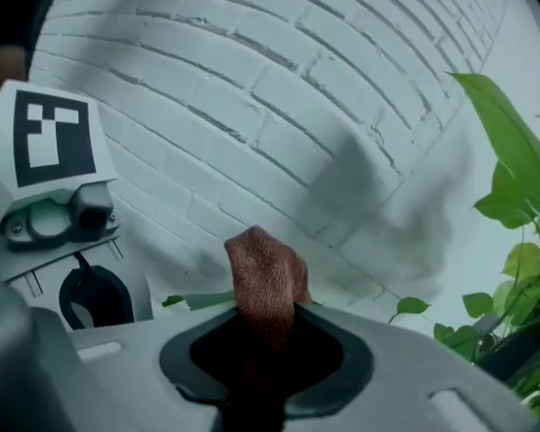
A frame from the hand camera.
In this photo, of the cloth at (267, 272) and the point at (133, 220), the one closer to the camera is the cloth at (267, 272).
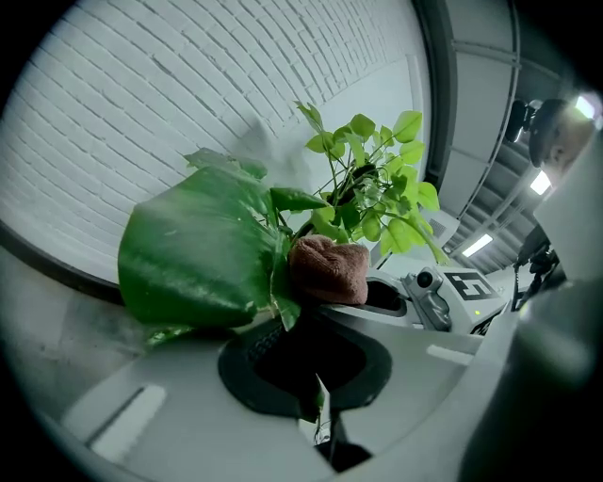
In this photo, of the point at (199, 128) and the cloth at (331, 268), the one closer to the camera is the cloth at (331, 268).
